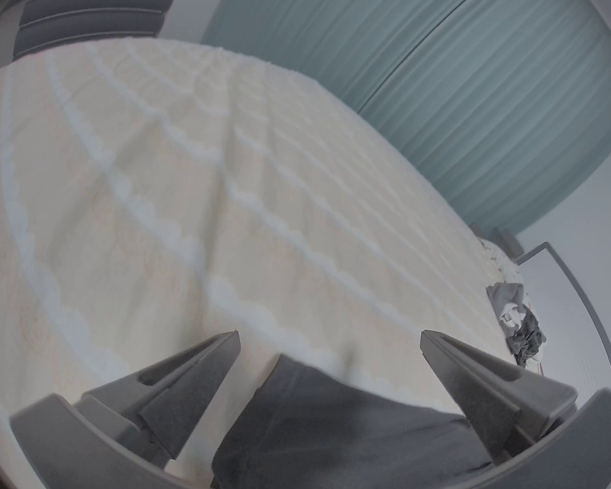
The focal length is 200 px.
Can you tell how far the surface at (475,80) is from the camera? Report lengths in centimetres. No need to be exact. Around 79 cm.
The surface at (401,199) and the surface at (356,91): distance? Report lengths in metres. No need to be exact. Around 1.26 m.
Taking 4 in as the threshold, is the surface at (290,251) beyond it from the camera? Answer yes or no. Yes.
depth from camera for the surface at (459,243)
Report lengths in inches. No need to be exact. Around 23 in.
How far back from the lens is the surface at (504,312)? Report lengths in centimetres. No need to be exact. Around 41 cm.
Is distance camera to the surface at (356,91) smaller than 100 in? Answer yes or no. Yes.
